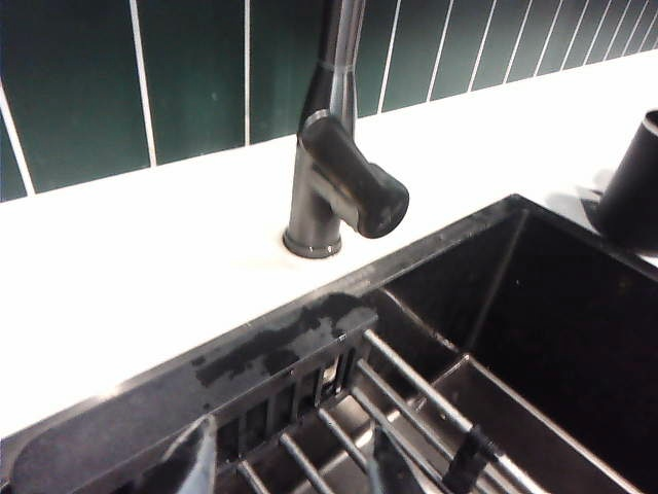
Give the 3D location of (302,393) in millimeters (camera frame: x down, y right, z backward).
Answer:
(95, -23, -304)

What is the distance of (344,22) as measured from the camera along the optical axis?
0.894 ft

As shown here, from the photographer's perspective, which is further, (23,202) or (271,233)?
(271,233)

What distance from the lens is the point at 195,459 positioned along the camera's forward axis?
82 millimetres

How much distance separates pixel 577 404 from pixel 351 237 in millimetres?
301

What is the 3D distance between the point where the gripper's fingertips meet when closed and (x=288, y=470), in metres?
0.267

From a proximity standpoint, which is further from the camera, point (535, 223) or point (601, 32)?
point (601, 32)

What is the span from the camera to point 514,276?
0.490 m

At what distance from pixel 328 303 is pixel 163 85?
0.597 ft

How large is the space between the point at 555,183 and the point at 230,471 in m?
0.441

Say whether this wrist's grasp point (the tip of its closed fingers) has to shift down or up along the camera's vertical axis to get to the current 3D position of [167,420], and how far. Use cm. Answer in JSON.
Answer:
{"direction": "down", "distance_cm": 4.9}

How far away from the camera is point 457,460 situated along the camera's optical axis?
0.914ft

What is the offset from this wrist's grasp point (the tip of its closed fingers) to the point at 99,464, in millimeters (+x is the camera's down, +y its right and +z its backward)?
(62, -101, -122)

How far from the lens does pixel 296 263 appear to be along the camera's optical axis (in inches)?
14.13

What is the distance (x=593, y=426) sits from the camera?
0.474 meters

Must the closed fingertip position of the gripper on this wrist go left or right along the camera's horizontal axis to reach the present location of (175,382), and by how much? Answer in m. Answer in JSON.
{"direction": "left", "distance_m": 0.079}

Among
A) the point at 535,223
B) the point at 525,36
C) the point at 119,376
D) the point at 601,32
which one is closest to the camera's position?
the point at 119,376

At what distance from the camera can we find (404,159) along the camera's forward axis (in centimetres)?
52.2

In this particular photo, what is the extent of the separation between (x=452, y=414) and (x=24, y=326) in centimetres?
26.1

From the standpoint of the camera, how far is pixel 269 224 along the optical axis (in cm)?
39.2

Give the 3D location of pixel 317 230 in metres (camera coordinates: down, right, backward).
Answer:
(-0.014, -0.016, -0.353)

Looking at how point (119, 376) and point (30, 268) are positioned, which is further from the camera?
point (30, 268)

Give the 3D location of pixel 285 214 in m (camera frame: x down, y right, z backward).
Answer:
(-0.029, -0.046, -0.406)

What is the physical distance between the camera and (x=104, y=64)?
28.3cm

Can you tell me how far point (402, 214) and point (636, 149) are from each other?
26.0 cm

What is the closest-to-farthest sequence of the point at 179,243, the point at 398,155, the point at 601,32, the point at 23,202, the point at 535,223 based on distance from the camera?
1. the point at 23,202
2. the point at 179,243
3. the point at 535,223
4. the point at 398,155
5. the point at 601,32

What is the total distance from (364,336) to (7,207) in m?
0.236
